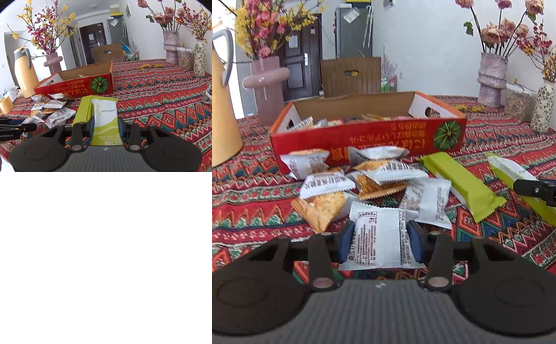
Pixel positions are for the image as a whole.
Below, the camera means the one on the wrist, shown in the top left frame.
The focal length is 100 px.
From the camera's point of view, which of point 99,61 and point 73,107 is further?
point 99,61

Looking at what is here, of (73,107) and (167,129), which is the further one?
(73,107)

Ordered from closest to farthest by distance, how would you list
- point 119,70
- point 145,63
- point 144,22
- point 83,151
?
point 83,151 < point 119,70 < point 145,63 < point 144,22

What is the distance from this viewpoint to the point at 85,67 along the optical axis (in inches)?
19.51

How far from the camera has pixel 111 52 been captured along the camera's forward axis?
1.198m

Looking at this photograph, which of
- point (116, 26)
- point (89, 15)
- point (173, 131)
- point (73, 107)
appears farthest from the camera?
point (89, 15)

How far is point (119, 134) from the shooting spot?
10.4 cm

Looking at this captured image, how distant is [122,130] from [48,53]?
647 mm

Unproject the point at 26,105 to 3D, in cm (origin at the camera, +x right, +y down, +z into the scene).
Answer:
(-38.2, 4.7, 35.3)

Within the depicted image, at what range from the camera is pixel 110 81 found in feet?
0.960

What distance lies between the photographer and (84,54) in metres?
4.314

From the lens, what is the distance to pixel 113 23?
2.450 metres

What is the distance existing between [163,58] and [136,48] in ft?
4.121

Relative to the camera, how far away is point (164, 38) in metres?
0.505

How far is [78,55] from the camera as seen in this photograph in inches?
145.03

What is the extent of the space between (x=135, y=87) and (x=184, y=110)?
0.178m

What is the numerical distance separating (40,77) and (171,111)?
137.68 inches

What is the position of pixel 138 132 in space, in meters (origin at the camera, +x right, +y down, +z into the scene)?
(0.028, 0.031, 0.077)

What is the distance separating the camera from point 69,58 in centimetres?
298.0

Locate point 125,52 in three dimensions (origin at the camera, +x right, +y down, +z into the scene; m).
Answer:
(0.453, -1.032, 2.185)

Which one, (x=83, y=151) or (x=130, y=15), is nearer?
(x=83, y=151)

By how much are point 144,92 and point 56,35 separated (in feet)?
2.144

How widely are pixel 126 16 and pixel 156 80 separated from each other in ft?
8.924
